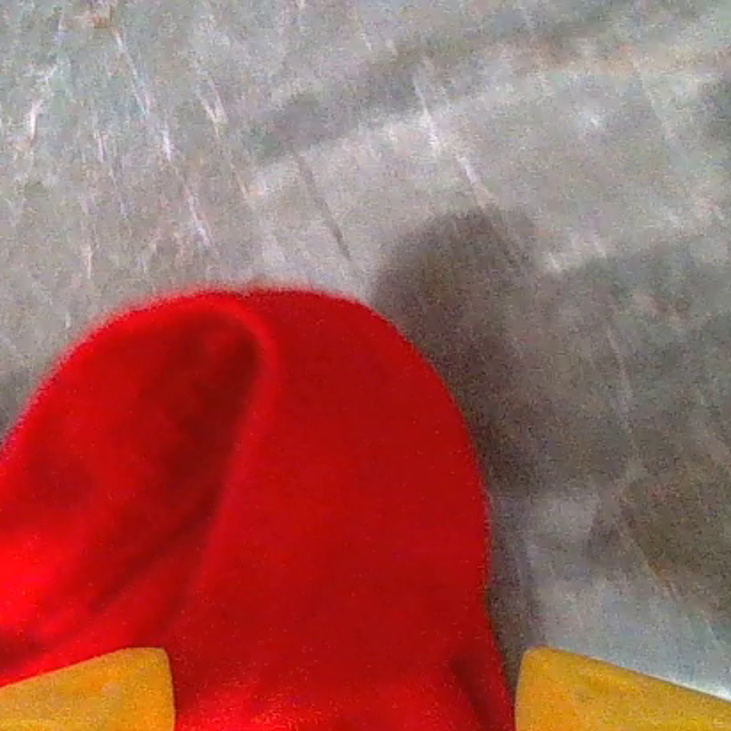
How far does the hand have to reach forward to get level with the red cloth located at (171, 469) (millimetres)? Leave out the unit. 38
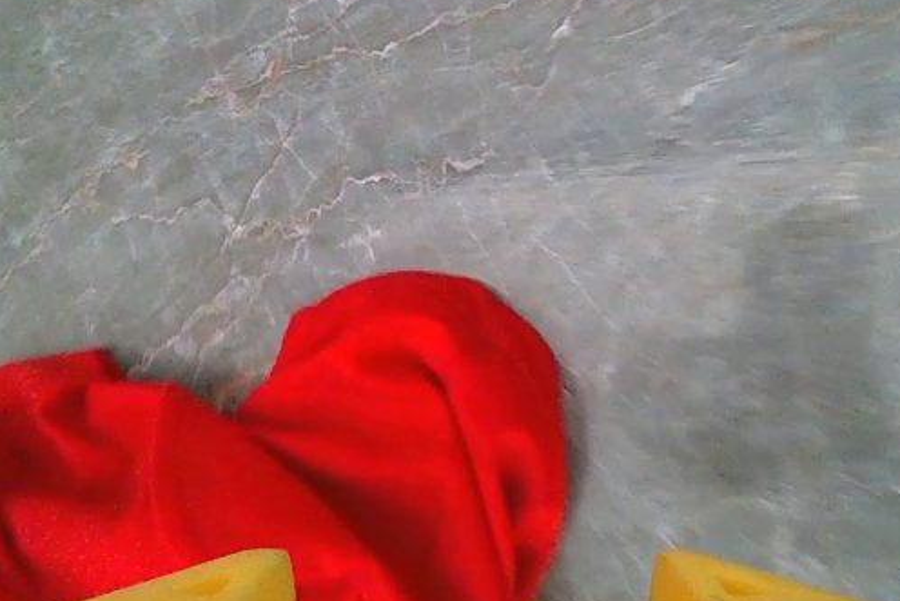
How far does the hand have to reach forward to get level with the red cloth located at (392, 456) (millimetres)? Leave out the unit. 88
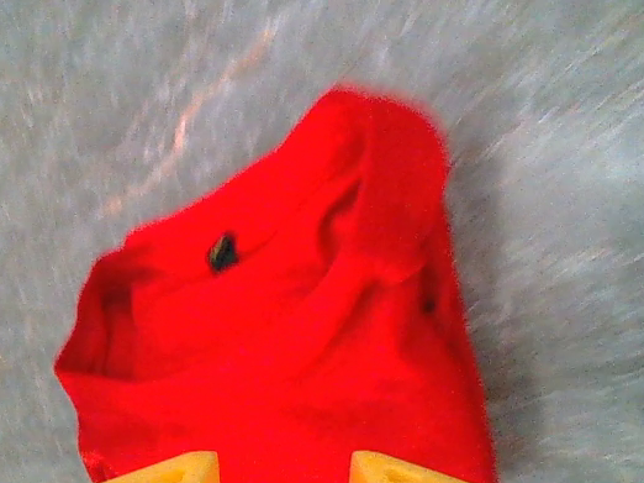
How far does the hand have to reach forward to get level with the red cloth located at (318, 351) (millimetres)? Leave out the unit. 69
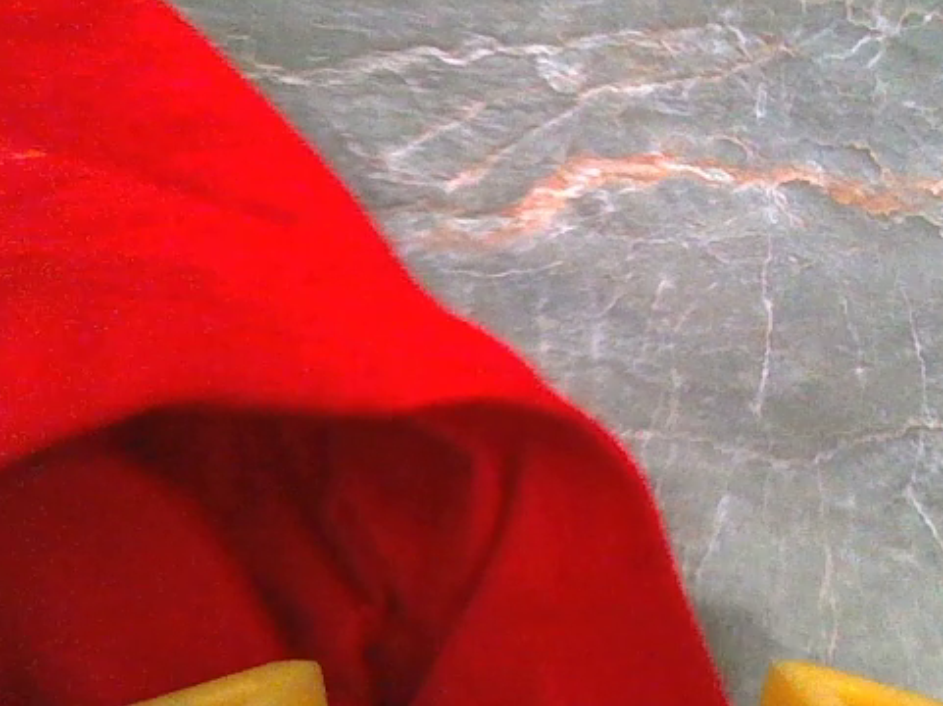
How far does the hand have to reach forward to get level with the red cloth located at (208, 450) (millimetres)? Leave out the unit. 46
